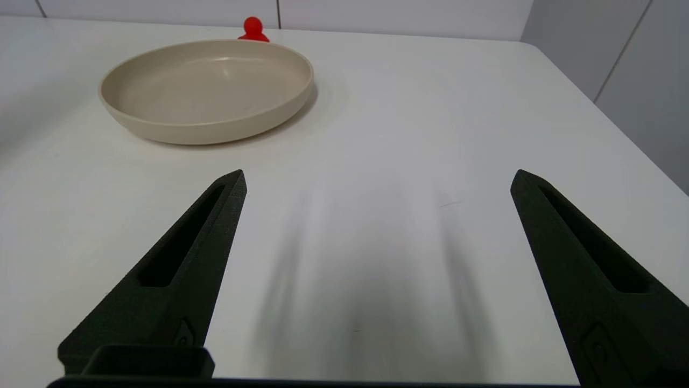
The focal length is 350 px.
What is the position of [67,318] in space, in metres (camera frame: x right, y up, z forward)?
(-0.147, -0.064, 0.182)

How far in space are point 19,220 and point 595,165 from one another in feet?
1.485

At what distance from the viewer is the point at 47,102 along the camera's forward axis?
1.227ft

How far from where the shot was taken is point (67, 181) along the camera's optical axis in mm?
270

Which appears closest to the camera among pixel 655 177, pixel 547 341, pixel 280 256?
pixel 547 341

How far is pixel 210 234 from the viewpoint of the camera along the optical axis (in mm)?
96

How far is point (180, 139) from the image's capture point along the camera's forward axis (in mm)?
294

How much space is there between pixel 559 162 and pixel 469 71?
21.9 centimetres

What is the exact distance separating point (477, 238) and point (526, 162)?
4.62 inches

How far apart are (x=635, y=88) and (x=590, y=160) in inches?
26.91

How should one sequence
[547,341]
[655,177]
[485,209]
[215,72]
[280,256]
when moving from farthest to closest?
[215,72] > [655,177] > [485,209] > [280,256] > [547,341]

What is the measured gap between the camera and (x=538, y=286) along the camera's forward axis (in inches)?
8.03

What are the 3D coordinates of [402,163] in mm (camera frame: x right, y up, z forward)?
(49, 29, 300)

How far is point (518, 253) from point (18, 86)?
54.9cm

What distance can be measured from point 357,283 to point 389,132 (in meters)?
0.182

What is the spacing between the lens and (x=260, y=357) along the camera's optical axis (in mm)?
169

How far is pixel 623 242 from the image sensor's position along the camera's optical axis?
9.22 inches

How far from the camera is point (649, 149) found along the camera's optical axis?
880mm

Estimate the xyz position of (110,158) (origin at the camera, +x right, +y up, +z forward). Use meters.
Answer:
(-0.203, 0.033, 0.297)

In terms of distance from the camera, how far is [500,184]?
28.2 centimetres

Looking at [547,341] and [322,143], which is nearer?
[547,341]

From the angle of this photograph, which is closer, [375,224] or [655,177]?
[375,224]

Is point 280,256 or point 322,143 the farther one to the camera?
point 322,143
